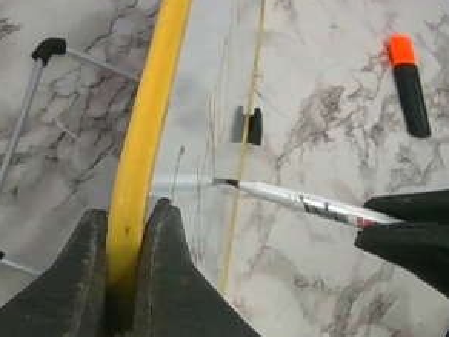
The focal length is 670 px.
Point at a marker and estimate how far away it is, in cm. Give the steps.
Pixel: (402, 46)
Endpoints: (396, 34), (420, 138)
Size in the image = sqrt((420 - 396)^2 + (138 - 34)^2) = 107 px
Actual size ≈ 10.9 cm
Depth = focal length * actual size / size in the image = 670 * 10.9 / 107 = 68.3 cm
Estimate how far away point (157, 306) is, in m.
0.089
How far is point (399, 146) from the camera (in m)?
0.609
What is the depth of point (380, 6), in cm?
69.2
